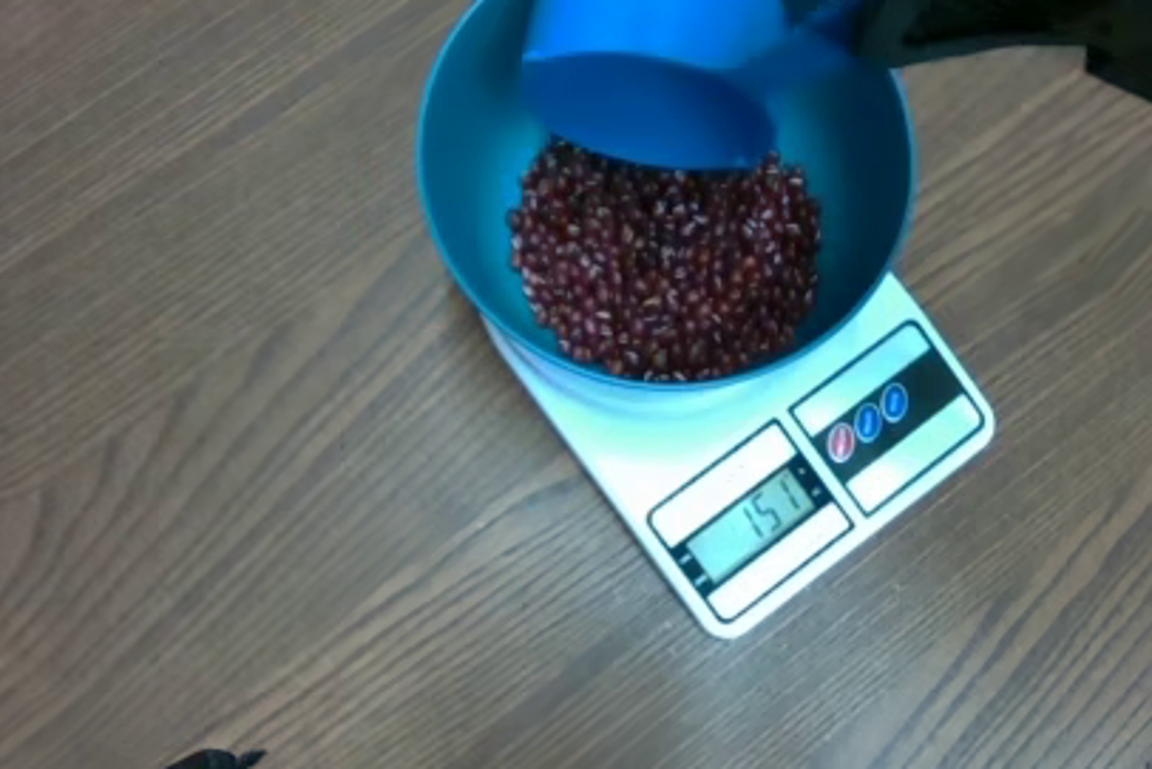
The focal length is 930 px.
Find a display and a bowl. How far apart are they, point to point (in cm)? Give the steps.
Display: pixel (756, 520), depth: about 37.4 cm
Bowl: pixel (846, 120), depth: about 34.7 cm
Difference across the image: about 15.6 cm
Depth difference = 37.4 - 34.7 = 2.7 cm
Distance = sqrt(difference across the image^2 + depth difference^2) = sqrt(15.6^2 + 2.7^2) = 15.8 cm
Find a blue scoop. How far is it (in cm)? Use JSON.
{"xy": [668, 46], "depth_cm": 26.0}
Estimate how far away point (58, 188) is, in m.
0.396
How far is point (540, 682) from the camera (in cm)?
37.5
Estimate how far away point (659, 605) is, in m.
0.383
